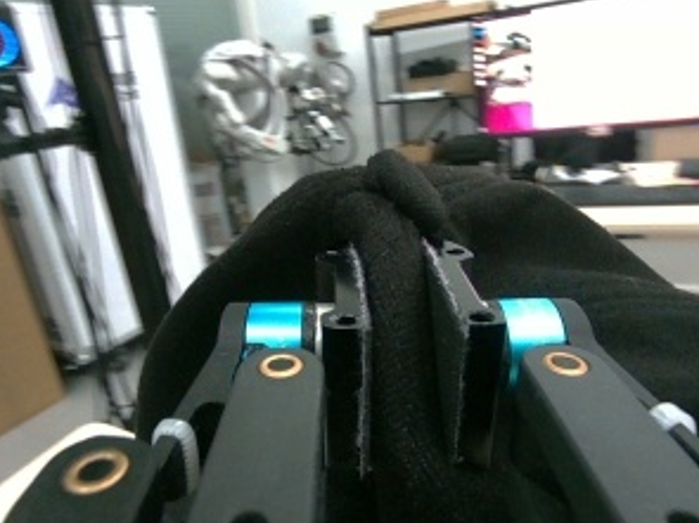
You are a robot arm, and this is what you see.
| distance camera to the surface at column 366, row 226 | 10.2 cm |
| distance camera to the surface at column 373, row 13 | 317.6 cm |
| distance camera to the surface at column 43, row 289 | 183.4 cm |
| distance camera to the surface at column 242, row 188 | 315.1 cm |
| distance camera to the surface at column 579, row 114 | 147.7 cm |
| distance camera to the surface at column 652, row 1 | 128.7 cm |
